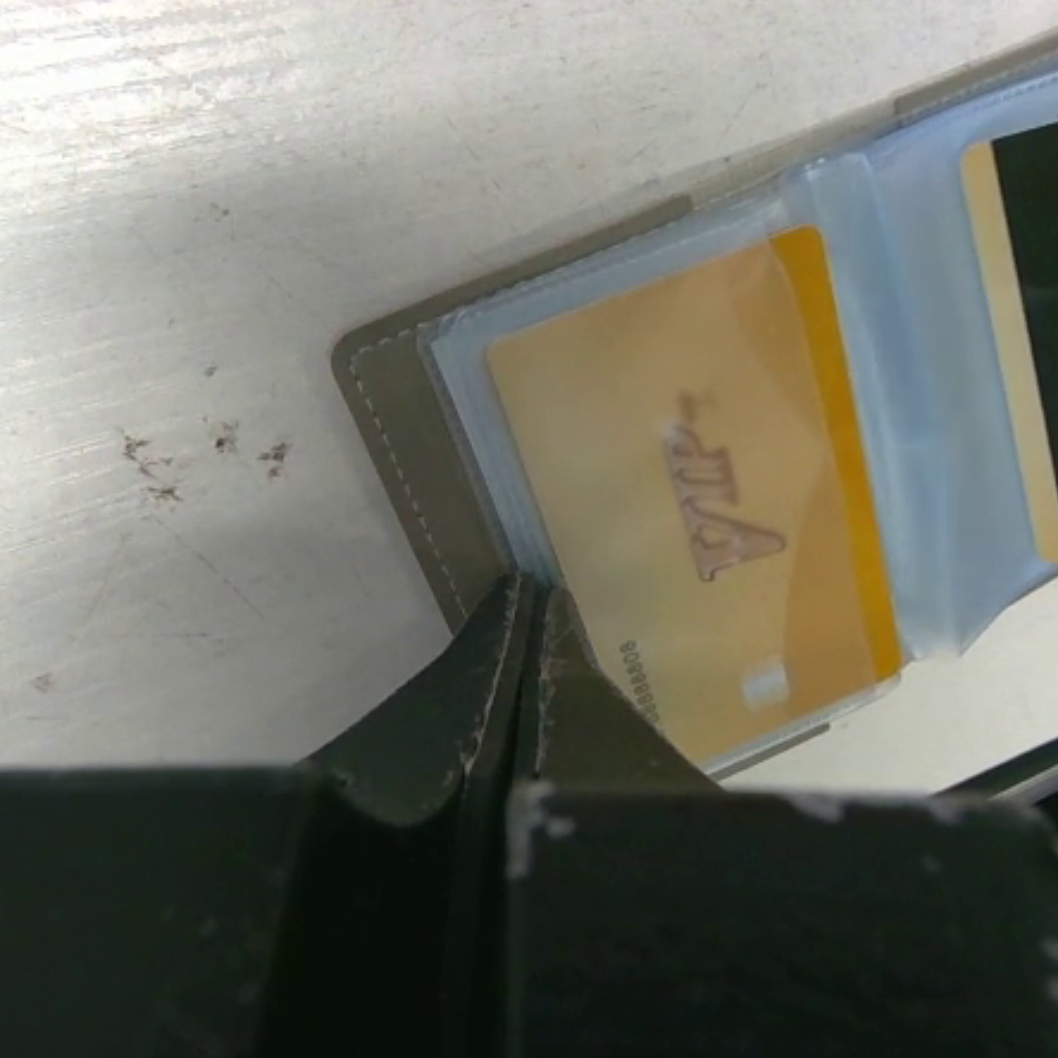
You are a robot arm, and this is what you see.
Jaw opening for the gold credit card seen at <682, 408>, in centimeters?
5.4
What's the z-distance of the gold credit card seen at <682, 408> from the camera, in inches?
5.8
